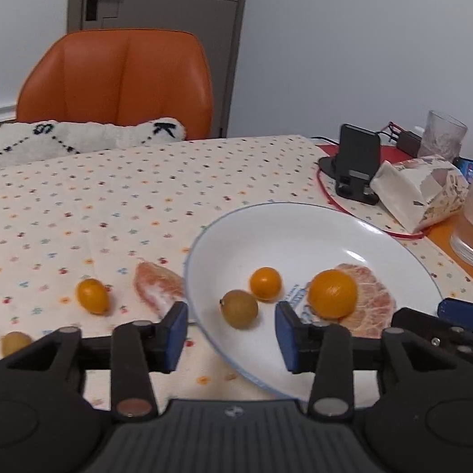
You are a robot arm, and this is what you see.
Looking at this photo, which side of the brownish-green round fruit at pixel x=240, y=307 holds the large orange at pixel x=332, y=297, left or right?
right
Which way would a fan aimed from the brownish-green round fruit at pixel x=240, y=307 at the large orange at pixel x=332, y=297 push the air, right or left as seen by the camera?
right
